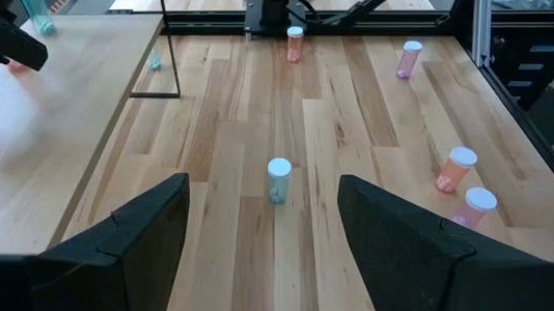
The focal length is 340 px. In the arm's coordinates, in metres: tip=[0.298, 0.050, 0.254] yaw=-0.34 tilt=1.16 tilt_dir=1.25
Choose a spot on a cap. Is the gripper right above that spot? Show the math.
Cap: at (480, 198)
Spot straight below the gripper: below the picture
Error right in the picture ≈ 0.224 m
Error up in the picture ≈ 0.132 m
Picture right, in the arm's axes = (cos(yaw), sin(yaw)) = (cos(-0.34), sin(-0.34)) = (0.943, -0.333)
Picture up, in the arm's axes = (-sin(yaw), cos(yaw)) = (0.333, 0.943)
Move = error right × picture right + error up × picture up = 0.224 × (0.943, -0.333) + 0.132 × (0.333, 0.943) = (0.255, 0.050) m
Target = tip + move = (0.298, 0.050) + (0.255, 0.050) = (0.553, 0.100) m
Distance to move = √(0.255² + 0.050²) = 0.260 m
Lined up (within 0.02 m)? 0.260 ≥ 0.02, so no
